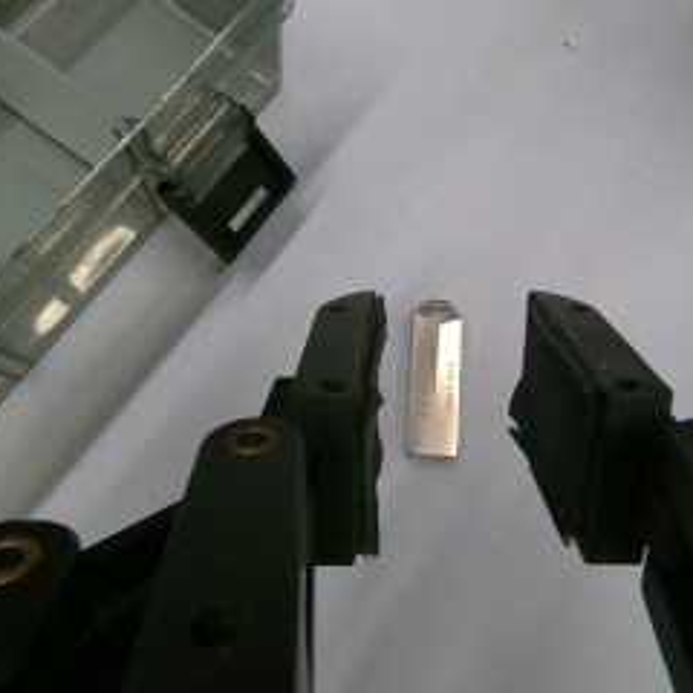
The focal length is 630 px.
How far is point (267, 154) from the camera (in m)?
0.145
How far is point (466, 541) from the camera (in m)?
0.151
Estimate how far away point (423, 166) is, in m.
0.170
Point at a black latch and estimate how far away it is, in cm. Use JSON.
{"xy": [235, 206], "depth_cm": 14.5}
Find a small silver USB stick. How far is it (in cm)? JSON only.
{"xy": [437, 379], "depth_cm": 15.6}
